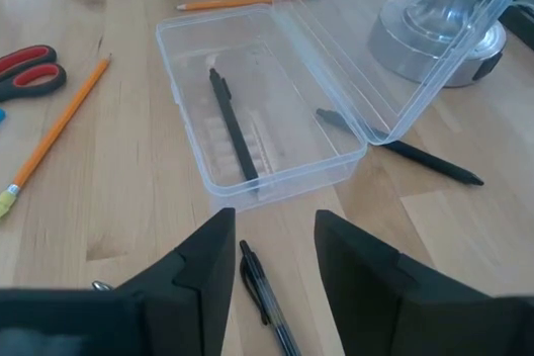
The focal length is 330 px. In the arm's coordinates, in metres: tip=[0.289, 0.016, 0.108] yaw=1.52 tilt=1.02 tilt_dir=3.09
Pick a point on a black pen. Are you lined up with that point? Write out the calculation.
Black pen: pixel (256, 281)
Going straight down, the gripper lands at: (261, 321)
Offset right in the picture ≈ -0.003 m
Offset up in the picture ≈ 0.024 m
Picture right, in the arm's axes = (cos(yaw), sin(yaw)) = (cos(1.52), sin(1.52)) = (0.051, 0.999)
Picture up, in the arm's axes = (-sin(yaw), cos(yaw)) = (-0.999, 0.051)
Move = offset right × picture right + offset up × picture up = -0.003 × (0.051, 0.999) + 0.024 × (-0.999, 0.051) = (-0.024, -0.002) m
New position = tip + move = (0.289, 0.016) + (-0.024, -0.002) = (0.265, 0.014) m
Length of the move = √((-0.024)² + (-0.002)²) = 0.024 m
Lined up (within 0.02 m)? 0.024 ≥ 0.02, so no
